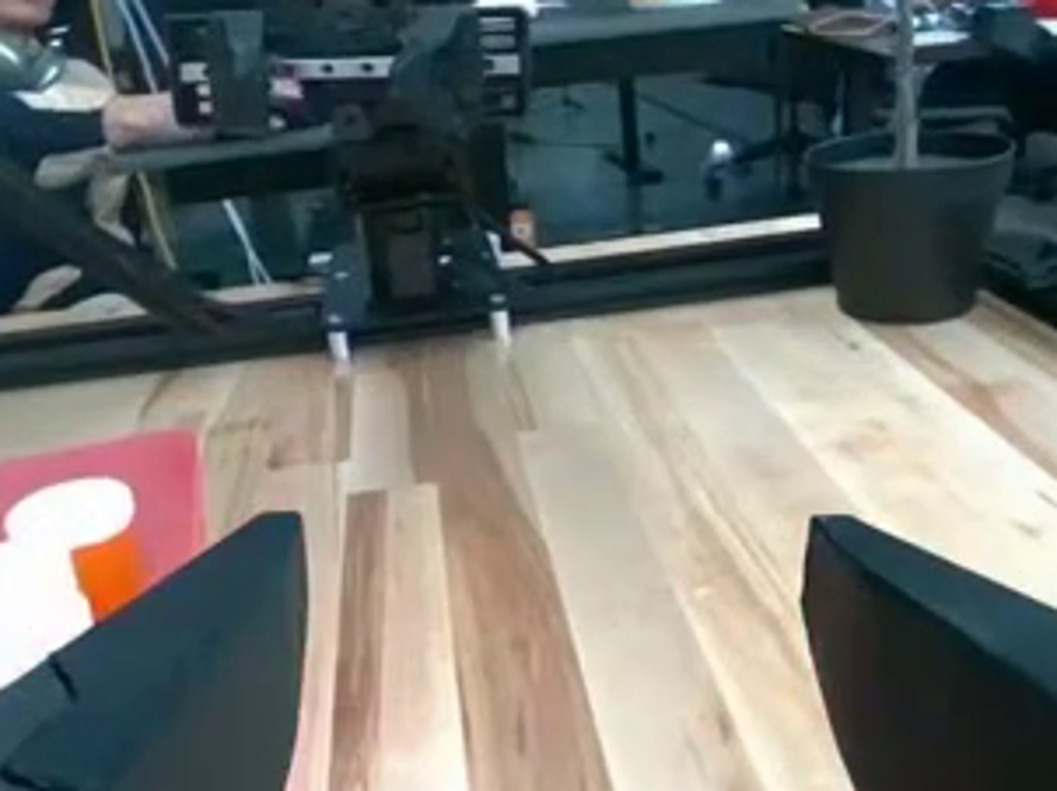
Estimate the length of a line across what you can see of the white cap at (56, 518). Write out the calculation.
Real span: about 4.6 cm
Opposite edges: (9, 528), (136, 502)
Span in the image = sqrt((136 - 9)^2 + (528 - 502)^2) = 130 px
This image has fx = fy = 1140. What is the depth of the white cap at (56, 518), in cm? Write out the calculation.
Distance from the camera = focal length * real span / span in the image = 1140 * 4.6 / 130 = 40.3 cm
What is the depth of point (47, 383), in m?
0.76
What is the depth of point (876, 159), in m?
0.74
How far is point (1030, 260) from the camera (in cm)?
68.8
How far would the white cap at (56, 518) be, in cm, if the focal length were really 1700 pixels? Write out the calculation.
Distance from the camera = focal length * real span / span in the image = 1700 * 4.6 / 130 = 60.2 cm
